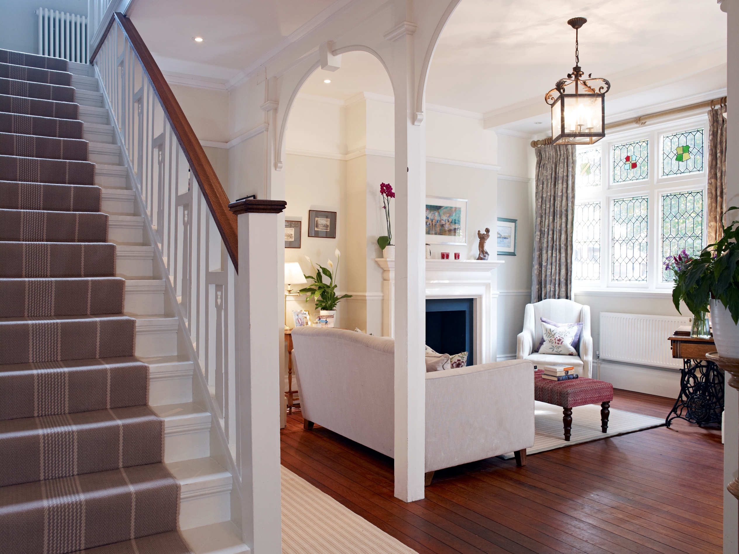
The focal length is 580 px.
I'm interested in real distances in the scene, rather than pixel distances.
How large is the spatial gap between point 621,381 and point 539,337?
101cm

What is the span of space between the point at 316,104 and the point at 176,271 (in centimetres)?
379

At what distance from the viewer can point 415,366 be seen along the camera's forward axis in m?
3.25

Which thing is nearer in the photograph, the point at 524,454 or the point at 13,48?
the point at 524,454

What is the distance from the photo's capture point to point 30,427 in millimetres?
2004

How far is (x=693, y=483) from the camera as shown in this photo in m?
3.53

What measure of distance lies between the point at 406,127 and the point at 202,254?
149 cm

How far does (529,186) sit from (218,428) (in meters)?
6.14

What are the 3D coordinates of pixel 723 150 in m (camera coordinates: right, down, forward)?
(3.32, -1.19, 5.42)

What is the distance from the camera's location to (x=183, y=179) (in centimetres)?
271

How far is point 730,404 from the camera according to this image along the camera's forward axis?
1818 millimetres

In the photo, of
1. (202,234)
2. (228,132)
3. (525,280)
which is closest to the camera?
(202,234)

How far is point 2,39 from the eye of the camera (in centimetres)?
576

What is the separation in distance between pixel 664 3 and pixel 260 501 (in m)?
4.14

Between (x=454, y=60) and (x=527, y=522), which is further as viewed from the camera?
(x=454, y=60)

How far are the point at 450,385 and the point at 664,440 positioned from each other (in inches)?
84.6

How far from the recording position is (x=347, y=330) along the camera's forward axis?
4019mm

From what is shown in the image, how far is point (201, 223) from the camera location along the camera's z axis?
2287mm

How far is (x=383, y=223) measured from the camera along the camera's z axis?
599 centimetres

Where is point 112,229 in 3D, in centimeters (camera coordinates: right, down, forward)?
(-136, -25, 306)

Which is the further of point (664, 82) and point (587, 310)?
point (587, 310)

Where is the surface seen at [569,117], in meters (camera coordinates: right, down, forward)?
(1.33, -1.07, 3.86)

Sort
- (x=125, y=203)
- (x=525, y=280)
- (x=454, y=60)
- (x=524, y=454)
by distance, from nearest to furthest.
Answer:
(x=125, y=203) < (x=524, y=454) < (x=454, y=60) < (x=525, y=280)
